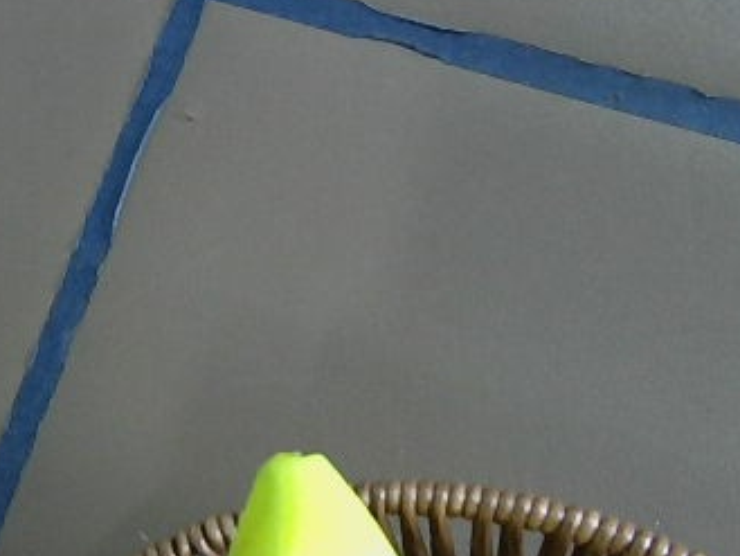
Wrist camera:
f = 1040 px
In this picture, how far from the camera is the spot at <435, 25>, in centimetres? 27.7 cm
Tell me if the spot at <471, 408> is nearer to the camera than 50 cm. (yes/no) yes
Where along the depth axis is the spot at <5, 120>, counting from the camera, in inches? 11.3 in
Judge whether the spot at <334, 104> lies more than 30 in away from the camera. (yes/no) no
